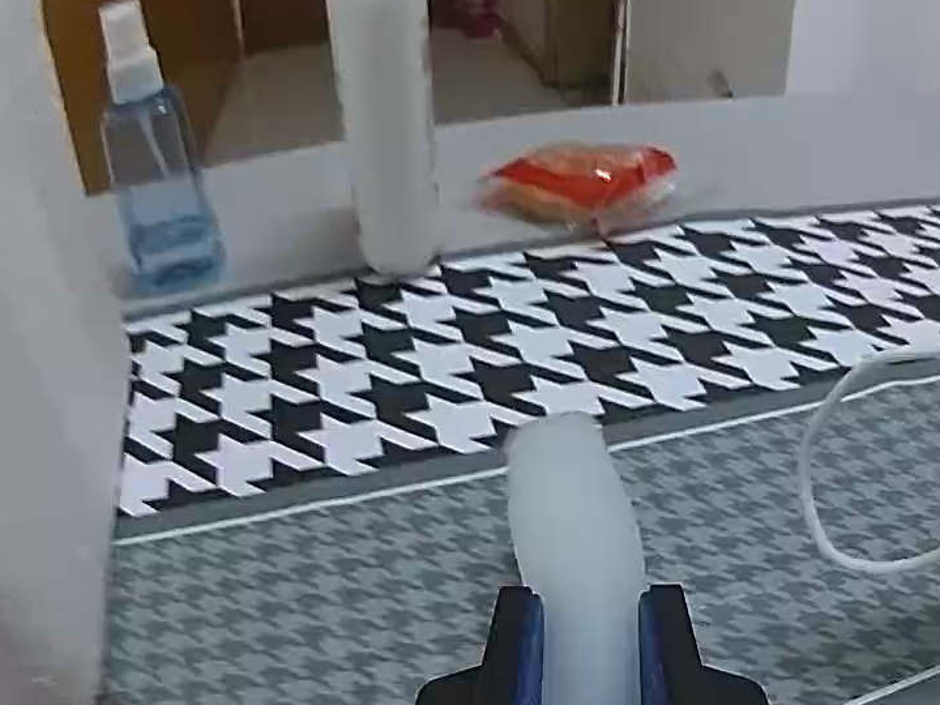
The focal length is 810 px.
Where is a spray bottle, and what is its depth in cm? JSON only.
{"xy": [150, 161], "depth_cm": 28.5}
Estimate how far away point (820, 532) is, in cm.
21.3
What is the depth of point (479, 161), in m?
0.413
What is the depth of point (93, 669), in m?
0.167
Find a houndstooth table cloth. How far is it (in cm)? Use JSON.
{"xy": [346, 615], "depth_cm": 19.7}
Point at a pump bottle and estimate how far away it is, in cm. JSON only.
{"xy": [384, 69], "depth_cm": 26.7}
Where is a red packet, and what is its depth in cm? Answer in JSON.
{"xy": [581, 171], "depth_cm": 35.1}
